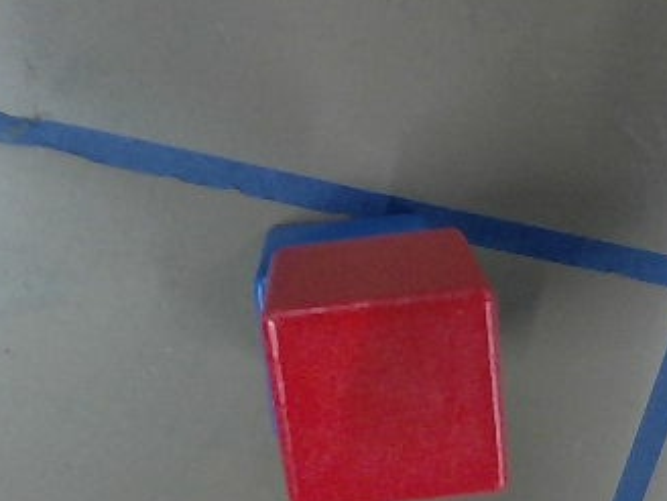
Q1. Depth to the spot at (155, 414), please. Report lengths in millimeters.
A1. 309 millimeters

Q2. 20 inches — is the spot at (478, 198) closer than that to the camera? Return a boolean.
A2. true

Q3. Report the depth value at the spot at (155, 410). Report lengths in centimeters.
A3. 30.9 centimeters

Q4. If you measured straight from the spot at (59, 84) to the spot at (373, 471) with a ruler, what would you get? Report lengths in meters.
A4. 0.150 meters

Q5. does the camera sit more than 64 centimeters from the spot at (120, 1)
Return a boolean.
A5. false

